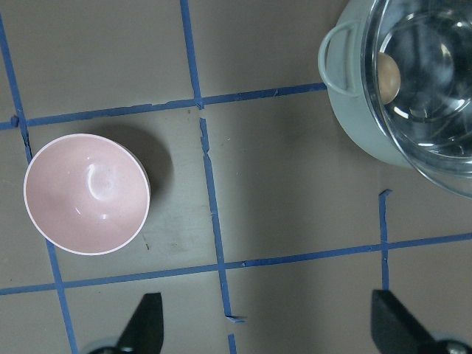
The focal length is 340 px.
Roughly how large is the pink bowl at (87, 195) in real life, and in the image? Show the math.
Physical size ~ 14.4 cm
Edge pixels: (86, 134), (86, 254)
Size in the image = 254 - 134 = 120 px
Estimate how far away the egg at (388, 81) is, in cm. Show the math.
Physical size ~ 5.2 cm
Edge pixels: (387, 55), (390, 102)
Size in the image = sqrt((390 - 387)**2 + (102 - 55)**2) = 47 px
Depth = focal length * physical size / size in the image = 340 * 5.2 / 47 = 37.6 cm
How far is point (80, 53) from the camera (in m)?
0.44
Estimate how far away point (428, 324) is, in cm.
52.1
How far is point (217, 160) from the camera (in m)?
0.47
